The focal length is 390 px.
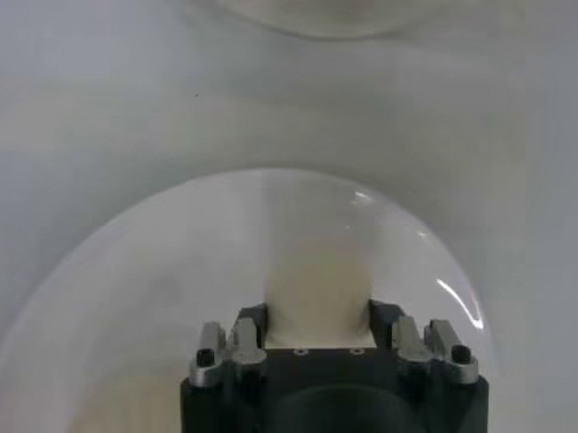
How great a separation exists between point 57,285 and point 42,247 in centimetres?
3.0

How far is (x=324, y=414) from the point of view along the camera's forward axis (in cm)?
13.0

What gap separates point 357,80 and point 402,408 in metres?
0.214

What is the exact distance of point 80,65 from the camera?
0.234 metres

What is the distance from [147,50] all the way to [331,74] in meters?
0.119

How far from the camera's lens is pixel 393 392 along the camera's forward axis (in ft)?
0.463

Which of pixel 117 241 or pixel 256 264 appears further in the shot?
pixel 256 264

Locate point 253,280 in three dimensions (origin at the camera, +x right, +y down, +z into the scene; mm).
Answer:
(-22, 40, 244)

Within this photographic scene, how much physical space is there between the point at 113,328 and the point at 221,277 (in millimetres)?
68

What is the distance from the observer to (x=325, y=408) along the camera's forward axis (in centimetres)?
13.0

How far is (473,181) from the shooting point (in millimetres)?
289

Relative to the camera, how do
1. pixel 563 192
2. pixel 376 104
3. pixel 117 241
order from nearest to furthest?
pixel 117 241
pixel 376 104
pixel 563 192

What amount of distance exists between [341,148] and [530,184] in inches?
6.28

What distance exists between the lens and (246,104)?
255mm

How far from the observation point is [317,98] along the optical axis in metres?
0.265

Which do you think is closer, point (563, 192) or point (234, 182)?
point (234, 182)

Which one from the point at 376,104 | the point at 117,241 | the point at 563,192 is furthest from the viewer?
the point at 563,192

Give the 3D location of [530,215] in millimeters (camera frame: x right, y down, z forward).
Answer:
(191, 0, 299)

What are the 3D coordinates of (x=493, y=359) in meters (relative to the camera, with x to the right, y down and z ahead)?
(0.157, 0.109, 0.288)

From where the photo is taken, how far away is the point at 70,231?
0.755ft

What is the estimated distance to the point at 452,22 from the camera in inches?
11.40

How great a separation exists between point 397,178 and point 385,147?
23 mm

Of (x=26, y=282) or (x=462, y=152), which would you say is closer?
(x=26, y=282)
